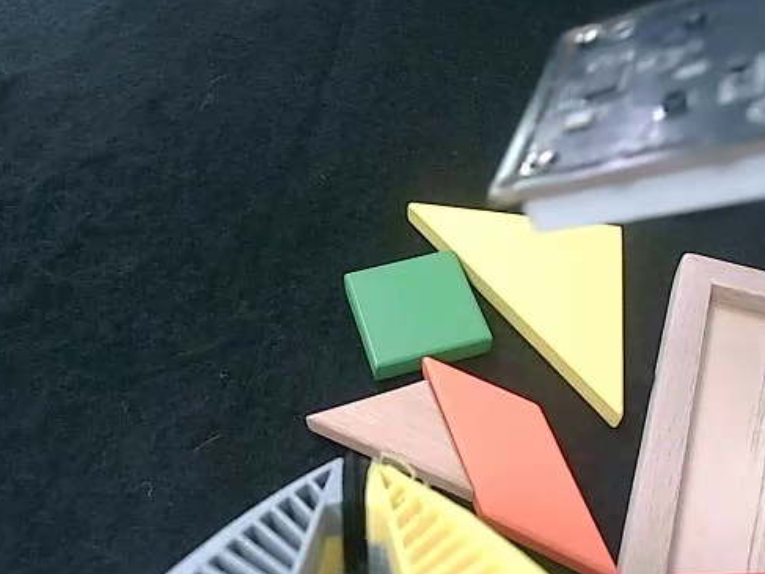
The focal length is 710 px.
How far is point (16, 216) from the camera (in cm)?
23.2
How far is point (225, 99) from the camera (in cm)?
26.3
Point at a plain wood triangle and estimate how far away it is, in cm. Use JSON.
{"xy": [391, 426], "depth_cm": 18.5}
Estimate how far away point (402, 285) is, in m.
0.207
